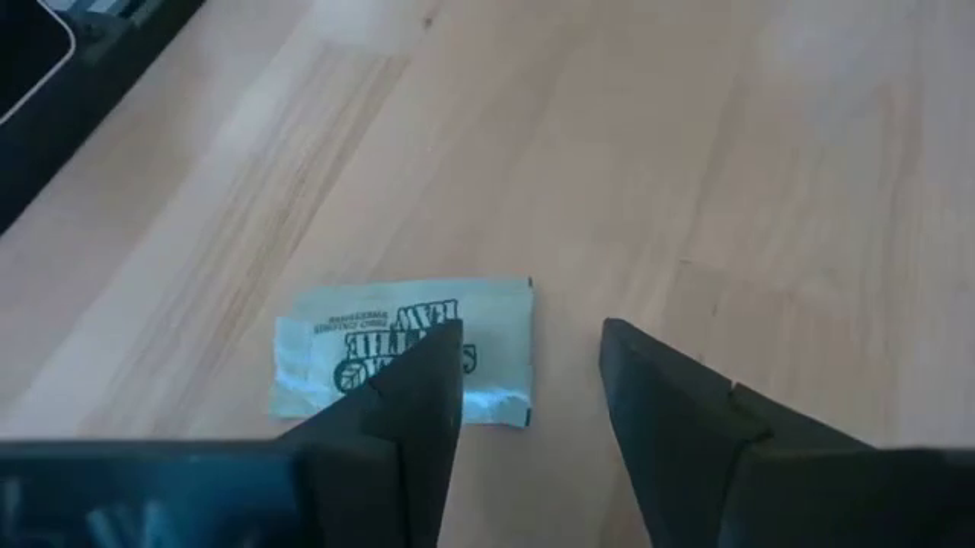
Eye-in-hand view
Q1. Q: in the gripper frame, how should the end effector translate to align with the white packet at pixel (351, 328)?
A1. Translate 4.2 centimetres left and 0.3 centimetres up.

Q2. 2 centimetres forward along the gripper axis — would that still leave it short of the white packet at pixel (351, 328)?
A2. No.

